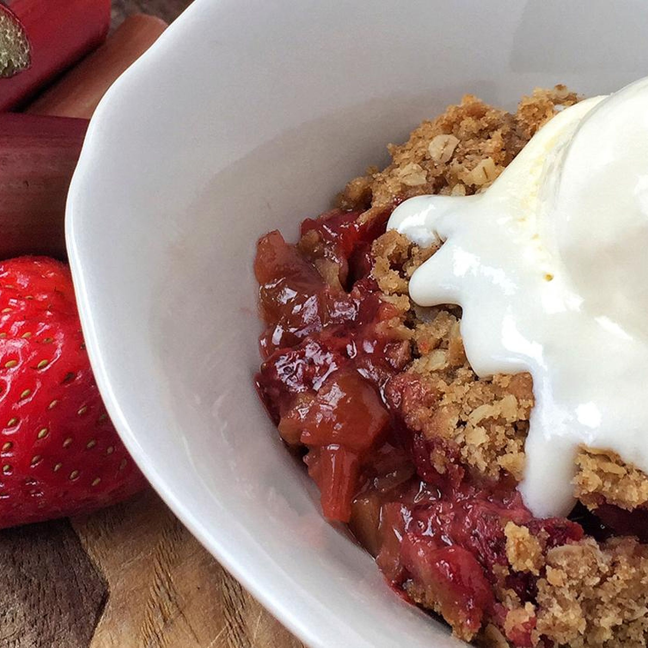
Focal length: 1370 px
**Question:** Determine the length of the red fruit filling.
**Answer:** 69 millimetres

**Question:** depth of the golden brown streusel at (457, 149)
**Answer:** 218 millimetres

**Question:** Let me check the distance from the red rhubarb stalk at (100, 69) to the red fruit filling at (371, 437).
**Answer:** 122 millimetres

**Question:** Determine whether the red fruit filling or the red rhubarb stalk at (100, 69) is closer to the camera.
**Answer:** The red fruit filling

